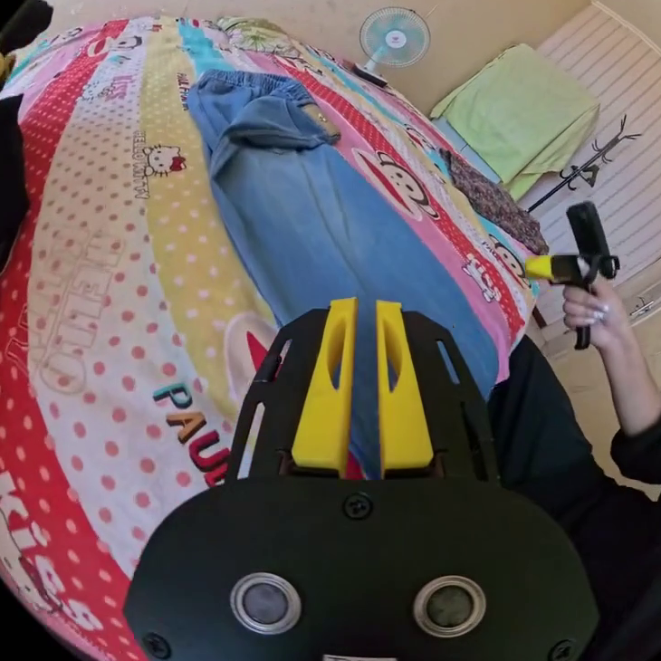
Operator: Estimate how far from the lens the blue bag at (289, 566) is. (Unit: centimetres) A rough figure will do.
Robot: I don't see any blue bag in this image.
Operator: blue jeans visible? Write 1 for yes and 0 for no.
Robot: 1
